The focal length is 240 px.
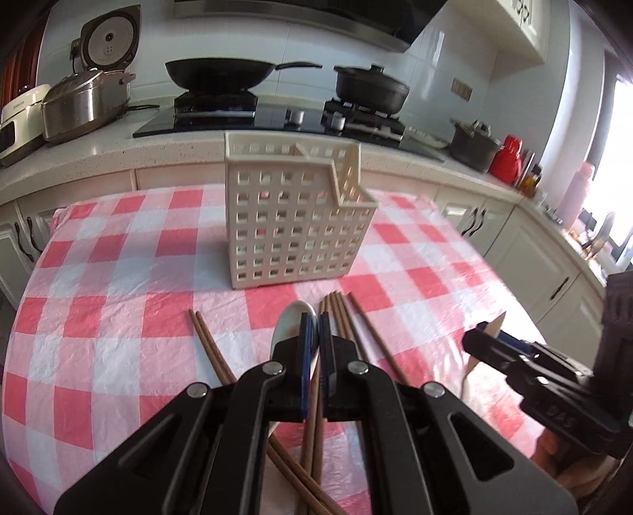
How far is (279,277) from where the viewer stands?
10.24 inches

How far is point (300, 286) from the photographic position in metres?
0.28

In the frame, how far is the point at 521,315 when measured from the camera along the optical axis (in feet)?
1.05

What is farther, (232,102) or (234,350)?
(232,102)

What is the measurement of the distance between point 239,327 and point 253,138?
0.19 meters

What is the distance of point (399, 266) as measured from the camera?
1.125ft

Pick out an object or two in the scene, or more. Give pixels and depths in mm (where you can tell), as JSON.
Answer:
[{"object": "black glass gas hob", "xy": [245, 118]}, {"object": "pale speckled stone countertop", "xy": [190, 152], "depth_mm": 337}, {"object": "bright window", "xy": [617, 166]}]

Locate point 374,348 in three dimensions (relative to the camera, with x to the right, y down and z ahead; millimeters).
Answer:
(59, 89, 233)

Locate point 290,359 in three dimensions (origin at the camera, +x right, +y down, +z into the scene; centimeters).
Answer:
(-0.9, 3.6, 8.5)

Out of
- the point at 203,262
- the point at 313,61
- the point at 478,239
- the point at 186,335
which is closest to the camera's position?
the point at 186,335

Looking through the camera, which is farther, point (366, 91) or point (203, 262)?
point (366, 91)

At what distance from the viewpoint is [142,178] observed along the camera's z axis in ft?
1.13

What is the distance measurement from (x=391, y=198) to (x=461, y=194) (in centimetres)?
32.2

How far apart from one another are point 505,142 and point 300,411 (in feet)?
4.24

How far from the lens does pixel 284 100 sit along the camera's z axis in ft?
2.61

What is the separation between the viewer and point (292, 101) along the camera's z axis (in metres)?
0.81

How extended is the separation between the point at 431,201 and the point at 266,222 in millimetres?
523

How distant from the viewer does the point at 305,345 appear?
0.302 ft
